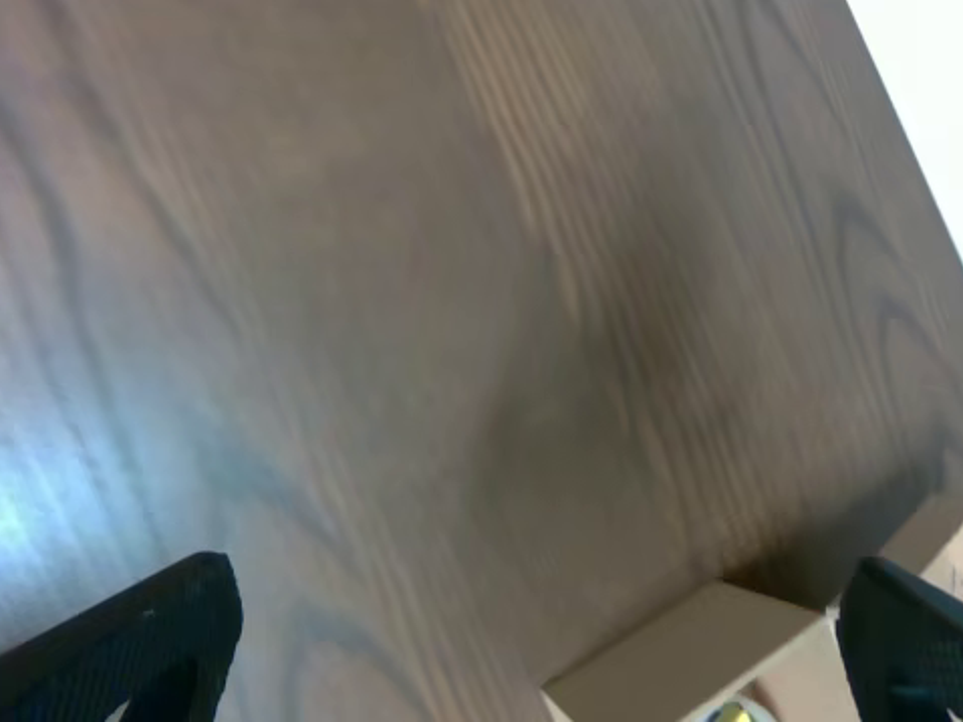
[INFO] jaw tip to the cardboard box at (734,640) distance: 29.7cm
